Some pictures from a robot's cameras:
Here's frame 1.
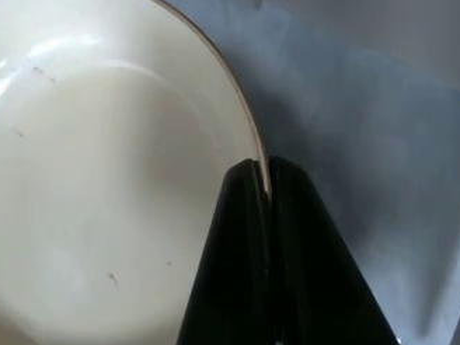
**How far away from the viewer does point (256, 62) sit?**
Approximately 75.0 cm.

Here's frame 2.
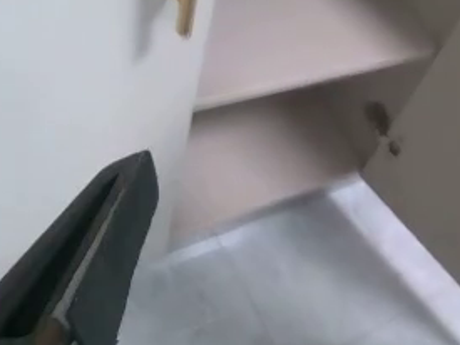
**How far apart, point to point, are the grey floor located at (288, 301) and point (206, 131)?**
That's roughly 32.2 cm.

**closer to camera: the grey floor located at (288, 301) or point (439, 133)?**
Point (439, 133) is closest.

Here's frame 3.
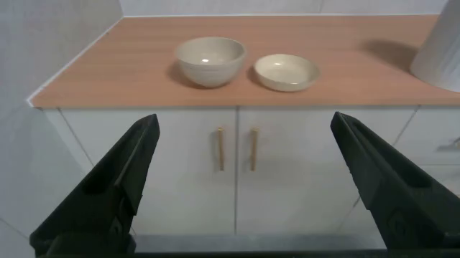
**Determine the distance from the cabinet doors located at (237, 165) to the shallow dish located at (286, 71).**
Somewhere around 27.4 cm.

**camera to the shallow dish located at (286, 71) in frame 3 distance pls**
Estimated at 56.9 cm.

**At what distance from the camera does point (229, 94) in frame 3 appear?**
The camera is 49.9 cm from point (229, 94) in frame 3.

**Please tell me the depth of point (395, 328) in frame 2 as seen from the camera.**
Its depth is about 94.1 cm.

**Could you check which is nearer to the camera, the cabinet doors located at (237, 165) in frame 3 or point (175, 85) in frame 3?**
Point (175, 85) in frame 3 sits closer.

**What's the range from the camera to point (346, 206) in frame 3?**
It's roughly 75.3 cm from the lens.

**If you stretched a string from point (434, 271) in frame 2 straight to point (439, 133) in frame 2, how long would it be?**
The distance is about 35.1 cm.

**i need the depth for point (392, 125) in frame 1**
I'd estimate 71.3 cm.

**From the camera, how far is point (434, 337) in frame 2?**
I'd estimate 94.6 cm.

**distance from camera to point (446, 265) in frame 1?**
It's 71.0 cm away.

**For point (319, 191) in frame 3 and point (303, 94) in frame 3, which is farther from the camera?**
That's point (319, 191) in frame 3.

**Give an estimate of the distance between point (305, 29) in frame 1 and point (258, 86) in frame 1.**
11.4 cm or so.

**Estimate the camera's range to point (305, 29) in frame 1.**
I'd estimate 73.0 cm.

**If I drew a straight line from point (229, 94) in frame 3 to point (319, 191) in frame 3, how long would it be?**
42.9 cm

